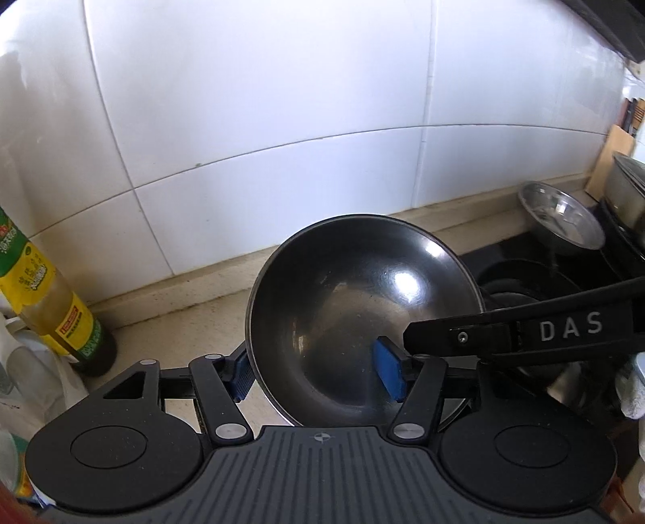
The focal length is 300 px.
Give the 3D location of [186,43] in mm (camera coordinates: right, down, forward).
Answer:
(-110, -185, 172)

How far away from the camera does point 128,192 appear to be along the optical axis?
0.786 ft

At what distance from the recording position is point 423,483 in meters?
0.044

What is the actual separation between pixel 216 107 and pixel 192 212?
0.111m

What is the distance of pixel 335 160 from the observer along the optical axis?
30.7cm

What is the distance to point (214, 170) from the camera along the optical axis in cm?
26.5

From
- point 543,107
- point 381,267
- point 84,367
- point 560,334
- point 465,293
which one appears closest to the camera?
point 560,334

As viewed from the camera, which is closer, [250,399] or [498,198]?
[250,399]

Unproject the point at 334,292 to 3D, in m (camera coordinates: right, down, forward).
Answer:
(0.007, 0.011, 0.162)

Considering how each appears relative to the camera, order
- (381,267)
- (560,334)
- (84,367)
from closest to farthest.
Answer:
(560,334) < (381,267) < (84,367)

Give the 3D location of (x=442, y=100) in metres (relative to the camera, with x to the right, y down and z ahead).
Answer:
(0.141, -0.203, 0.293)

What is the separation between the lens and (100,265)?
0.274m

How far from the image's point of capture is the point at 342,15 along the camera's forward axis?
0.197 metres

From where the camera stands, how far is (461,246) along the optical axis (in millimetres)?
409

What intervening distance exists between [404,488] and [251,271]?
32.8cm

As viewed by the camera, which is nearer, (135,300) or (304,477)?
(304,477)

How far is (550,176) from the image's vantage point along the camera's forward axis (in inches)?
19.08

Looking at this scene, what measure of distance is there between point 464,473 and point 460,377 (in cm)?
4.4

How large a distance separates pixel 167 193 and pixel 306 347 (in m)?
0.213

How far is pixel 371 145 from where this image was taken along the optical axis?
1.012 feet

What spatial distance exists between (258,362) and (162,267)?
0.256 m

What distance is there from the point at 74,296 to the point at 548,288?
54.6 centimetres

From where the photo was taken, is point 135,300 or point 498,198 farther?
point 498,198
